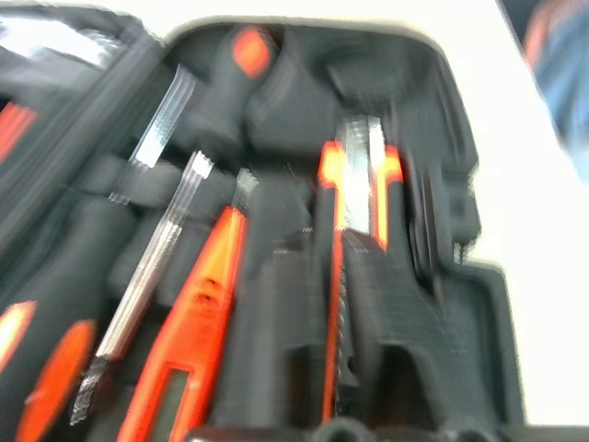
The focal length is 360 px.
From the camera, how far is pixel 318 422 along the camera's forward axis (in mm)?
71

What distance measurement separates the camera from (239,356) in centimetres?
6.6

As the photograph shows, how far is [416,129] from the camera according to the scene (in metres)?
0.134

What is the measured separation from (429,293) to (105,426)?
8.9cm

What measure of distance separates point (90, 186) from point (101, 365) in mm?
61

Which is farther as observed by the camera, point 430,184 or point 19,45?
point 19,45

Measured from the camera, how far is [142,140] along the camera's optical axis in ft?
0.472

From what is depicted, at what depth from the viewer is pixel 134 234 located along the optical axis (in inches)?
4.53

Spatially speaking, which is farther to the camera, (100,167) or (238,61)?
(238,61)

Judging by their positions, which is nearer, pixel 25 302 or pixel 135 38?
pixel 25 302

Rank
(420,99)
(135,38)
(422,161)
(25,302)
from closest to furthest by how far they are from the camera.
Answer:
(25,302), (422,161), (420,99), (135,38)

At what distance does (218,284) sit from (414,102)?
10.8 centimetres

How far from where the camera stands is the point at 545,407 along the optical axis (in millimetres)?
101

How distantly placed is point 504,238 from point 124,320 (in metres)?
0.133

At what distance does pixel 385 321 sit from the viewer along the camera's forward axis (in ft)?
0.204

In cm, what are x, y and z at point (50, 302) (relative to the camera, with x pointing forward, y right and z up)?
(9.7, -6.5, -2.1)

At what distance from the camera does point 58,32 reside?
19.4cm

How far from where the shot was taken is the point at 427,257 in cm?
10.1

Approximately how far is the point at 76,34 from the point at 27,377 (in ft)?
0.597

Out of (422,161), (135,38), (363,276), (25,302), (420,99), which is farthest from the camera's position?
(135,38)

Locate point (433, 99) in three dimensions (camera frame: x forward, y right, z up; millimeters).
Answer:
(148, 58, 51)

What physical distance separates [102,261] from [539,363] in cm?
13.4

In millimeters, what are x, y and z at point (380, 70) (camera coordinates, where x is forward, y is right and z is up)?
(172, 41, 73)
